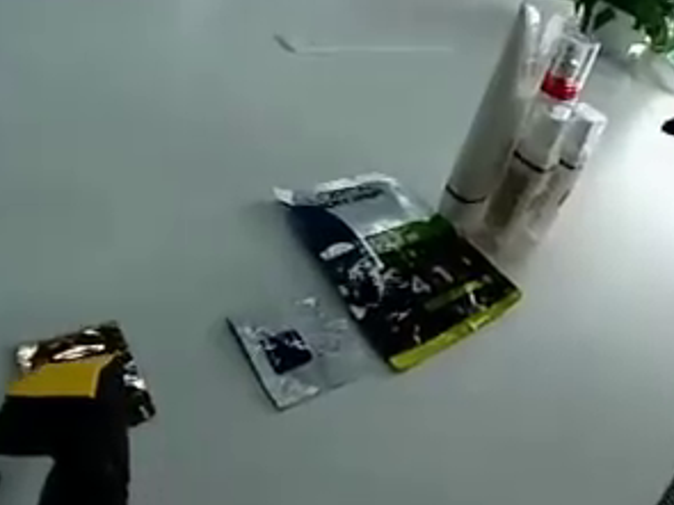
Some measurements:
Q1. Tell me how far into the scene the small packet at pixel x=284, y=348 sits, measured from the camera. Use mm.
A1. I'd say 263mm.

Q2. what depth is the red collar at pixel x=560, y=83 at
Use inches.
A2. 12.1in, roughly.

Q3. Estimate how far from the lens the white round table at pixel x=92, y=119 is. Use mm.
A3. Somewhere near 367mm.

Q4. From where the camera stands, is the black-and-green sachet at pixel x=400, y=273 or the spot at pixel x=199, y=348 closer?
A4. Should be the spot at pixel x=199, y=348.

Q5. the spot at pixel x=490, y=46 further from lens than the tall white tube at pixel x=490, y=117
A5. Yes.

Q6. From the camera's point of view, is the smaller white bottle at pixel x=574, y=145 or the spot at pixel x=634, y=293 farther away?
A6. The spot at pixel x=634, y=293, I'd say.

